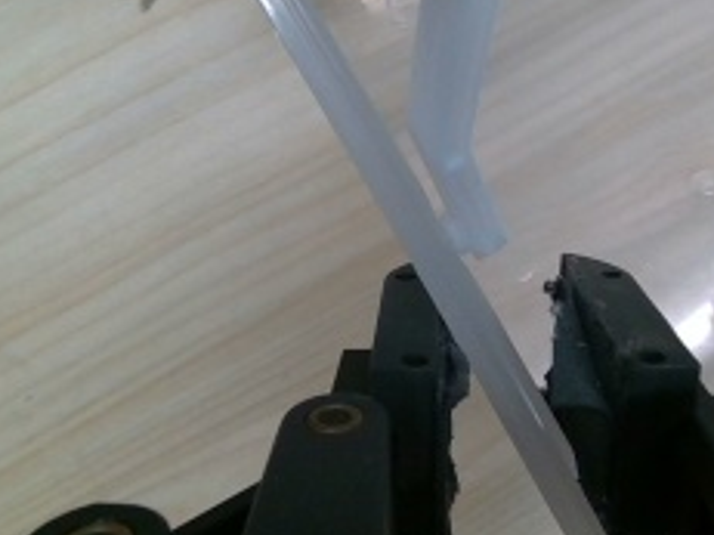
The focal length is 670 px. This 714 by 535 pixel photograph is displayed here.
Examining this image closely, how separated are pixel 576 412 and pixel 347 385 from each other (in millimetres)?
30

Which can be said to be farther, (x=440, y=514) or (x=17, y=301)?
(x=17, y=301)

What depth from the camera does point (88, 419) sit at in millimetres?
181

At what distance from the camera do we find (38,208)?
0.604 ft

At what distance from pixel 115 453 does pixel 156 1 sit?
11.7 centimetres

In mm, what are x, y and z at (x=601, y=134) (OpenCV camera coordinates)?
(65, -35, 172)

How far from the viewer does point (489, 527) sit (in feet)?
0.559

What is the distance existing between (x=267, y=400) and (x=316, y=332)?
0.071 ft

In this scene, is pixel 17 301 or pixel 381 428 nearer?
pixel 381 428

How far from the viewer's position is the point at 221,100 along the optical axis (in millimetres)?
181

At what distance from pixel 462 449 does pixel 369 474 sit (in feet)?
0.370

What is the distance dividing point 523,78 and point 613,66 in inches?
0.96

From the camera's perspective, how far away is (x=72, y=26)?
185 mm

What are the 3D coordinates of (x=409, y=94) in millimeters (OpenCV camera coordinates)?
(14, -45, 176)

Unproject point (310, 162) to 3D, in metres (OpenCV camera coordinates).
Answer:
(-0.011, -0.027, 0.178)

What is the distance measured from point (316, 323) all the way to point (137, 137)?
67 mm

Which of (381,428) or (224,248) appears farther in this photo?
(224,248)

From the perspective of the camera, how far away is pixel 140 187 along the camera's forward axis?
0.182 metres

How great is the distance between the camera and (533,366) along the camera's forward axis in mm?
171

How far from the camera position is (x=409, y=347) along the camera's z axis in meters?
0.085

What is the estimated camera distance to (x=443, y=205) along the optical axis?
17.4 centimetres
